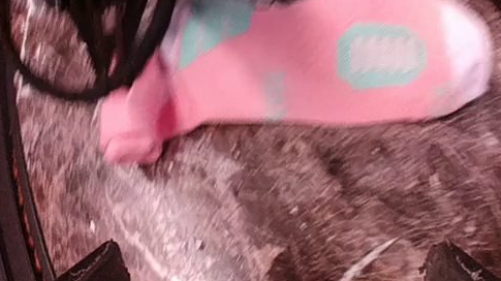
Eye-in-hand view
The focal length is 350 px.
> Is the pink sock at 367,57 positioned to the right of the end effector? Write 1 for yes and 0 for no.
1
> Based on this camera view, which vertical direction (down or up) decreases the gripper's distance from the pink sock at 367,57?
up
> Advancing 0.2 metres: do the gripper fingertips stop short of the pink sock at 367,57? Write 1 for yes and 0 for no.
0
